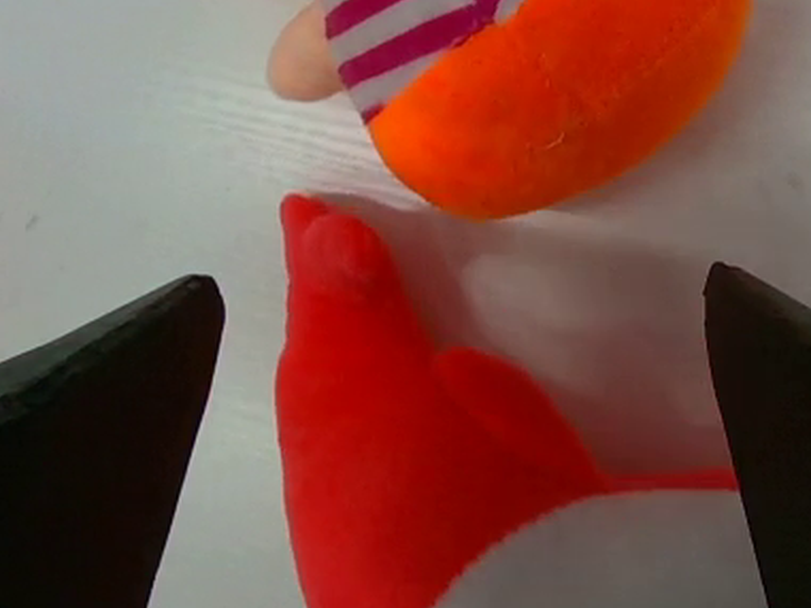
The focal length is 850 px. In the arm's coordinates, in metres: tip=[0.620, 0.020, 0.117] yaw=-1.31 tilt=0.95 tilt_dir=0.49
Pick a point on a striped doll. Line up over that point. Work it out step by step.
Striped doll: pixel (531, 11)
Going straight down, the gripper lands at: (564, 265)
Error right in the image ~ 0.010 m, ignoring height (the point only appears left of the landing spot because of the viewpoint)
Error up in the image ~ 0.052 m
Image right, in the arm's axes = (cos(yaw), sin(yaw)) = (cos(-1.31), sin(-1.31)) = (0.258, -0.966)
Image up, in the arm's axes = (-sin(yaw), cos(yaw)) = (0.966, 0.258)
Move = error right * image right + error up * image up = 0.010 * (0.258, -0.966) + 0.052 * (0.966, 0.258) = (0.053, 0.004) m
Target = tip + move = (0.620, 0.020) + (0.053, 0.004) = (0.673, 0.024) m
Distance to move = sqrt(0.053**2 + 0.004**2) = 0.053 m
Already lined up (within 0.02 m)? 0.053 >= 0.02, so no
